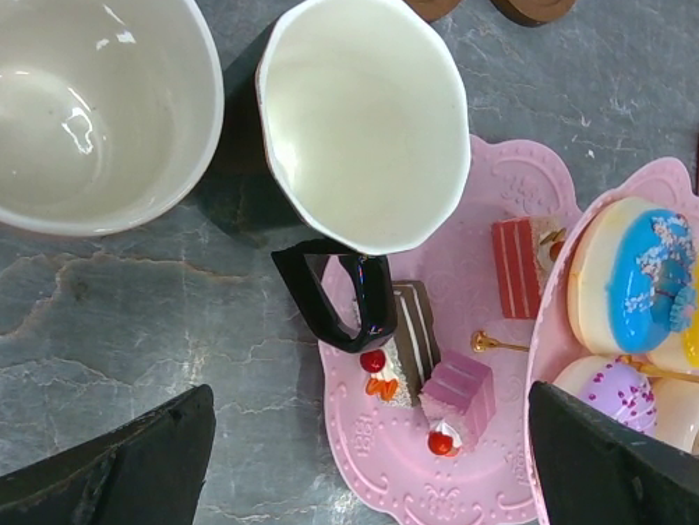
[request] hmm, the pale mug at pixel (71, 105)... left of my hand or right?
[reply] left
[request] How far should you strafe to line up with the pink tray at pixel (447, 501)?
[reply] right 48 millimetres
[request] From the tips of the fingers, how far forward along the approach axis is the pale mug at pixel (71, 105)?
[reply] 126 millimetres
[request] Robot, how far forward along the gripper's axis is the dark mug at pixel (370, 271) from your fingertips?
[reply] 59 millimetres
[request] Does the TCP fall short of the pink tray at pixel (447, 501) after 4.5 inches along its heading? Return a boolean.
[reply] false
